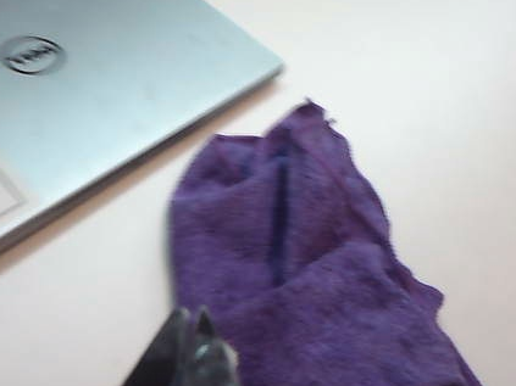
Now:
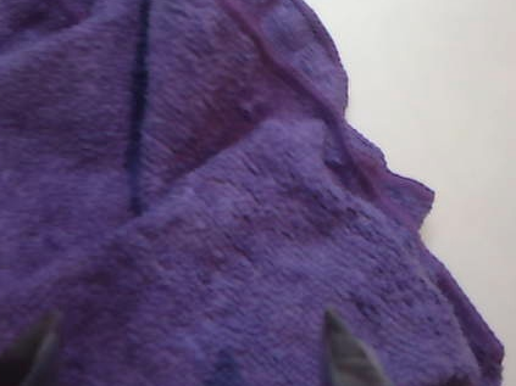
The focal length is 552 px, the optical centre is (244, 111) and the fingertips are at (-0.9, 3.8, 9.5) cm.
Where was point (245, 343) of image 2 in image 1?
[343, 357]
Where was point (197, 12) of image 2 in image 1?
[317, 178]
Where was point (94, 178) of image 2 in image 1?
[250, 265]
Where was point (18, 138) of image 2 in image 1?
[213, 238]
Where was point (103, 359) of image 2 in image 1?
[271, 355]
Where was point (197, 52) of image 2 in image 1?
[316, 199]
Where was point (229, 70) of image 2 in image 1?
[332, 210]
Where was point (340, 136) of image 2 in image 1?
[389, 254]
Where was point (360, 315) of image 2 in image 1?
[404, 349]
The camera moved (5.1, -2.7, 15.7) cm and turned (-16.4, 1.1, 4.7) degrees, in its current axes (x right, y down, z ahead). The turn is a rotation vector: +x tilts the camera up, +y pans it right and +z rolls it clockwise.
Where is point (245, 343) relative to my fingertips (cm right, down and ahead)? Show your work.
Match in image 1: (343, 357)
Lens distortion: small
With the camera's turn undone = (343, 357) rotated by (16.4, -1.1, -4.7) degrees = (337, 177)
Shift in y = 177 - 343 = -166 px
Pixels from centre = 177 - 111 = 66 px
Depth = (focal length * move down - pixels from centre * move ahead) / shift = (552 * (-2.7) - 66 * 15.7) / (-166) = (-1490.4 - 1036.2) / (-166) = -2526.6 / (-166) = 15.2 cm
Right of the camera = (x - centre x) * depth / focal length = (245 - 244) * 15.2 / 552 = 0.0 cm
Down from the camera = (y - centre y) * depth / focal length = (343 - 111) * 15.2 / 552 = 6.4 cm
Offset = (right, down, depth) - fingertips = (0.0, 6.4, 15.2) - (-0.9, 3.8, 9.5) = (0.9, 2.6, 5.7) cm
Is that point where the fingertips would close? no
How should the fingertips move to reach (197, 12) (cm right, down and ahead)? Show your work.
Match in image 1: (317, 178)
Lens distortion: small
With the camera's turn undone = (317, 178) rotated by (16.4, -1.1, -4.7) degrees = (305, 13)
Shift in x = 305 - 197 = 108 px
Pixels from centre = 305 - 244 = 61 px
Depth = (focal length * move right - pixels from centre * move ahead) / shift = (552 * 5.1 - 61 * 15.7) / 108 = (2815.2 - 957.7) / 108 = 1857.5 / 108 = 17.2 cm
Right of the camera = (x - centre x) * depth / focal length = (197 - 244) * 17.2 / 552 = -1.5 cm
Down from the camera = (y - centre y) * depth / focal length = (12 - 111) * 17.2 / 552 = -3.1 cm
Offset = (right, down, depth) - fingertips = (-1.5, -3.1, 17.2) - (-0.9, 3.8, 9.5) = (-0.6, -6.9, 7.7) cm
Is that point where the fingertips would close? no
